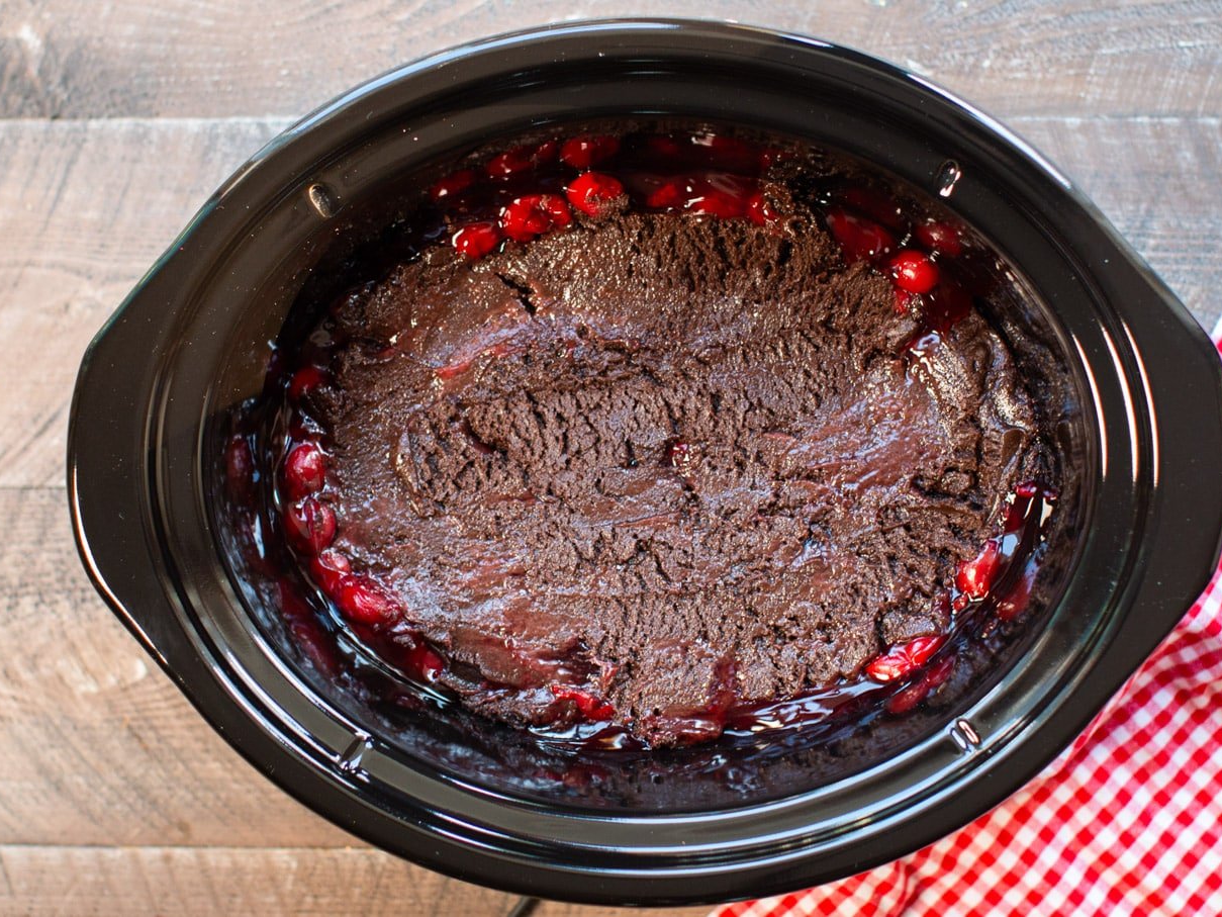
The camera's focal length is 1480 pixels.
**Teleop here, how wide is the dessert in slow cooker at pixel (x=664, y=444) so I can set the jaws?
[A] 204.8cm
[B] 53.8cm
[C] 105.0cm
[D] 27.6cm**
[D] 27.6cm

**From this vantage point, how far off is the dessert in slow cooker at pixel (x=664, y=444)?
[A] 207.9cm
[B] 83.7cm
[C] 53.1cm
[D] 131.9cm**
[C] 53.1cm

